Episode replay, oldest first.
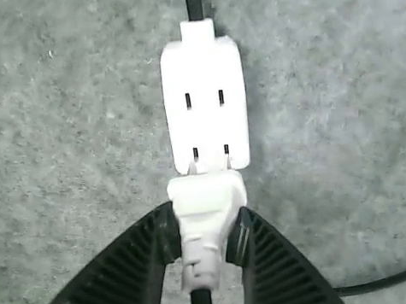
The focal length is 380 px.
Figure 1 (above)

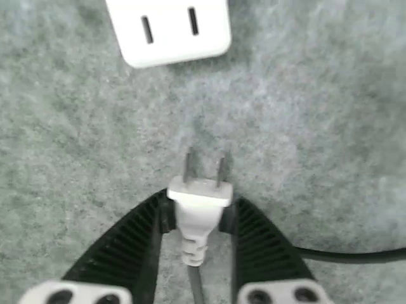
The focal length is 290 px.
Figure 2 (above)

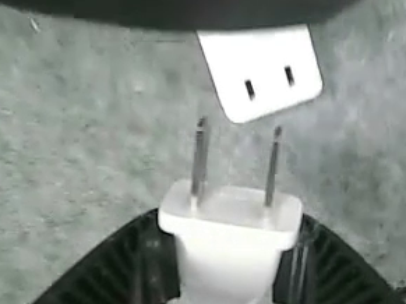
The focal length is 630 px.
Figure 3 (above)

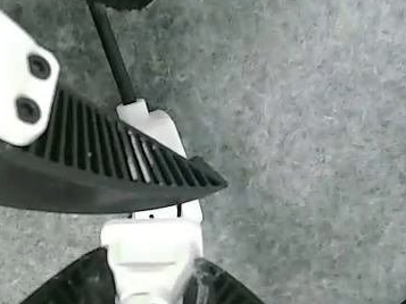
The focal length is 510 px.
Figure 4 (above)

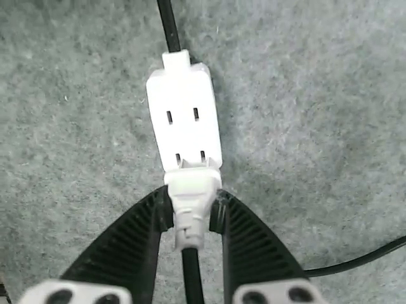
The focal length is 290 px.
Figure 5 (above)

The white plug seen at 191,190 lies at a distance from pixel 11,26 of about one hundred twelve millimetres.
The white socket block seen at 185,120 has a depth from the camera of one hundred twenty-eight millimetres.
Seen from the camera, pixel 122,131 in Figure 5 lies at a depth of one hundred fifty-three millimetres.
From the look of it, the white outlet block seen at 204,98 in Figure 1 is one hundred forty-one millimetres from the camera.
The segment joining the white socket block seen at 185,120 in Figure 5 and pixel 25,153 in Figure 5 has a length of ninety-eight millimetres.
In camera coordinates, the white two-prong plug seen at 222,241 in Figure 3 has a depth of one hundred fourteen millimetres.
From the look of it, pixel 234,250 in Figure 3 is one hundred fourteen millimetres from the camera.
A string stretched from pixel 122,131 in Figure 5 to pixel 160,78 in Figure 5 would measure forty-five millimetres.
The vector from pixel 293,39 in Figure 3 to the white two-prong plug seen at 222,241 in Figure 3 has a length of seventy-nine millimetres.
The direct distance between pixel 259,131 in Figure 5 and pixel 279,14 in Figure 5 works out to fifty-six millimetres.
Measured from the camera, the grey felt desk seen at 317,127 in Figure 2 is one hundred three millimetres away.
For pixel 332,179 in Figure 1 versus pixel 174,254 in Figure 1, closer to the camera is pixel 174,254 in Figure 1.
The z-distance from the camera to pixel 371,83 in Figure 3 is one hundred ninety-nine millimetres.
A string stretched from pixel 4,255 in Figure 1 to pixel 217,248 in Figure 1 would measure one hundred thirty-four millimetres.
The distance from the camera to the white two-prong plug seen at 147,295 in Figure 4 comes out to one hundred fourteen millimetres.
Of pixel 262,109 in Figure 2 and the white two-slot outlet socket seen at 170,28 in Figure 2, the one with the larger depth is pixel 262,109 in Figure 2.
